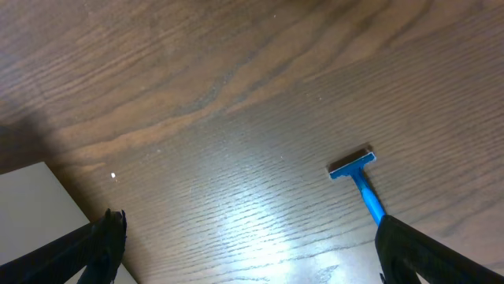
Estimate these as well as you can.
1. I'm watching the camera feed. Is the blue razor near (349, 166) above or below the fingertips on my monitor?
above
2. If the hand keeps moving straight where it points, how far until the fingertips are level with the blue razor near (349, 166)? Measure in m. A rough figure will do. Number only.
0.13
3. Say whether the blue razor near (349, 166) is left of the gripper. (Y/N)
N
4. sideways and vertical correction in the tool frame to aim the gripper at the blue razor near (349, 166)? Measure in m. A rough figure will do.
right: 0.09 / down: 0.04
